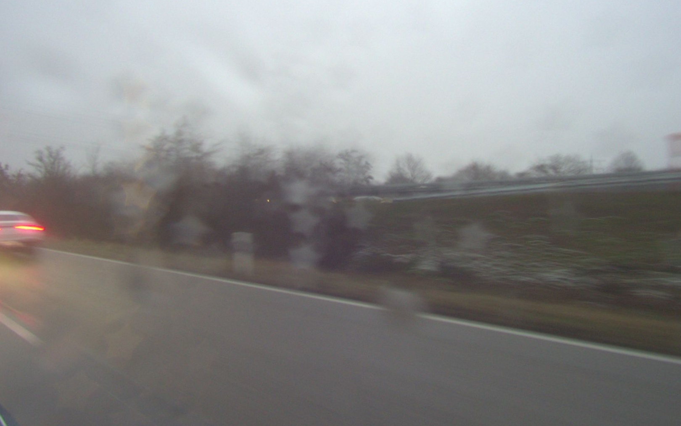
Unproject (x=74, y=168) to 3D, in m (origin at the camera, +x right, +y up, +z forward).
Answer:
(-24.65, 4.06, 38.17)

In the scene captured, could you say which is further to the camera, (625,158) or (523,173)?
(523,173)

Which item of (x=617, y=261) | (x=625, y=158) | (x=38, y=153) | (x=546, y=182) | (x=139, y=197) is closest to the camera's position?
(x=617, y=261)

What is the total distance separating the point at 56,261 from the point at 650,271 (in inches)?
659

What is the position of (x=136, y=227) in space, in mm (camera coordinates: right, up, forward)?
(-10412, -707, 21178)

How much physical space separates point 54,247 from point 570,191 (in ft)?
57.0

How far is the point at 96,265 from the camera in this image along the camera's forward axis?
12.3m

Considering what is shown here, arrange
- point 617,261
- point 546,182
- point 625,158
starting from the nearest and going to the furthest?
point 617,261
point 625,158
point 546,182

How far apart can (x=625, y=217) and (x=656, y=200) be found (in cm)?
113

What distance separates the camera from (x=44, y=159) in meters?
42.2

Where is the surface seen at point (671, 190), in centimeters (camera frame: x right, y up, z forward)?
(1099, 73, 1419)

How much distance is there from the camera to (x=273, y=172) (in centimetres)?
1800

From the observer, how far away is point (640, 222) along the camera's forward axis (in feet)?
44.7

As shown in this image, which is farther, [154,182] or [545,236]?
[154,182]

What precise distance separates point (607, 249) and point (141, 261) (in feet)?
47.9

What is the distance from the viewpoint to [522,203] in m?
17.0

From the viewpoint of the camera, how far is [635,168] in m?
15.3

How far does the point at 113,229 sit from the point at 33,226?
12.8m

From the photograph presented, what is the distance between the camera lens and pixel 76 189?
93.2ft

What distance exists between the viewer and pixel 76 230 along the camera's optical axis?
2829cm

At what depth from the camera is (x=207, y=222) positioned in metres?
18.1

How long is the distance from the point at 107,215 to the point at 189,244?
9258 millimetres

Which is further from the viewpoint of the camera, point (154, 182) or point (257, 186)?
point (154, 182)
